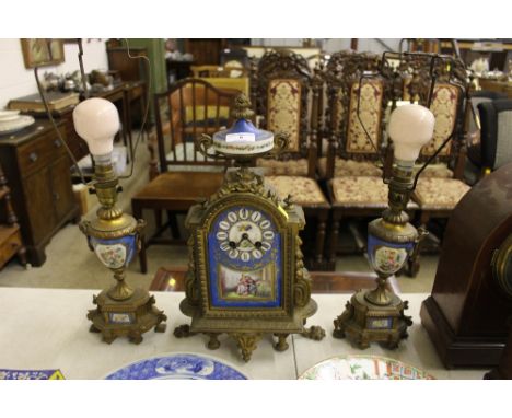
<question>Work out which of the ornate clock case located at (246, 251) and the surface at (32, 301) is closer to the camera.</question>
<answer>ornate clock case located at (246, 251)</answer>
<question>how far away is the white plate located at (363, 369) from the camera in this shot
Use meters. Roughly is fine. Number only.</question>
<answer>0.89</answer>
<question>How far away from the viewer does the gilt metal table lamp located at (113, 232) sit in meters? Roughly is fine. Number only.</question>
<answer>0.90</answer>
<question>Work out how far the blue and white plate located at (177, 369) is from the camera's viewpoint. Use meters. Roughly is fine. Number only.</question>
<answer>0.88</answer>
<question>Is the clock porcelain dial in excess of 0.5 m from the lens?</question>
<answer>Yes</answer>
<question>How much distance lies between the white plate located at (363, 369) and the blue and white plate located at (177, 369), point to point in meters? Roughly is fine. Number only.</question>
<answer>0.25</answer>
